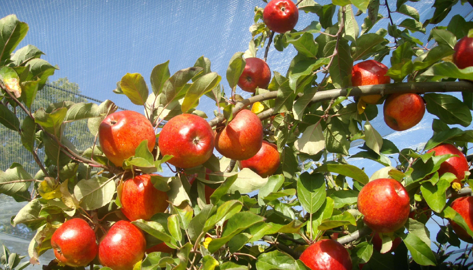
- Which is nearest the camera out of point (472, 58) and the green leaf at (234, 228)? Tell me briefly.
- the green leaf at (234, 228)
- Is it the case that point (311, 200) is closer to the camera than the apple at (124, 135)? True or false?
- false
- In the actual world, the apple at (124, 135) is how far from the green leaf at (234, 228)? Answer in a sentence.
- My estimate is 8.5 inches.
- How much distance separates the camera from point (385, 213)? Tell me briefly.
- Roughly 24.2 inches.
